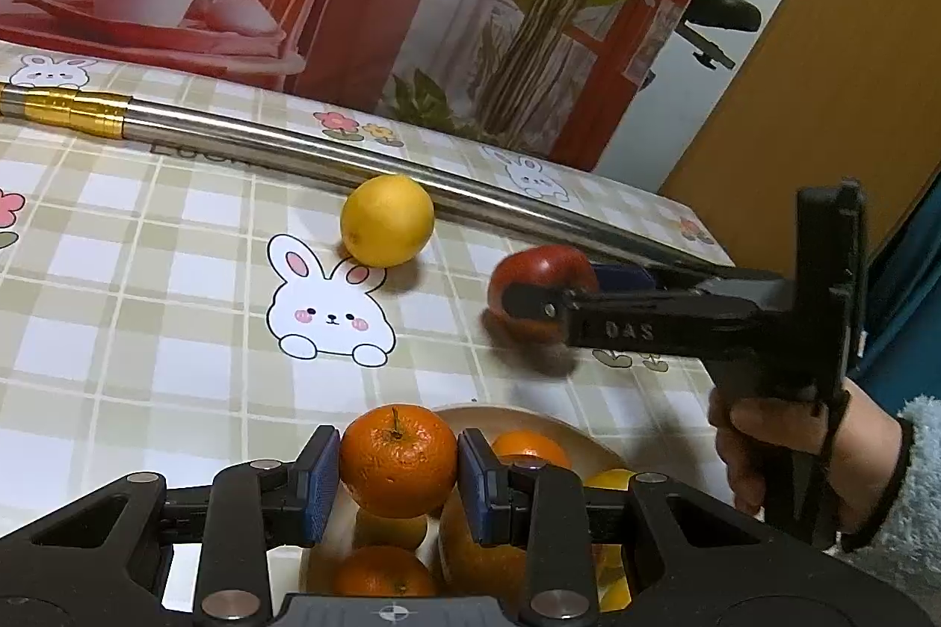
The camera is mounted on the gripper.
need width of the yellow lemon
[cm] about 5.6 cm
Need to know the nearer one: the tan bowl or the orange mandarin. the orange mandarin
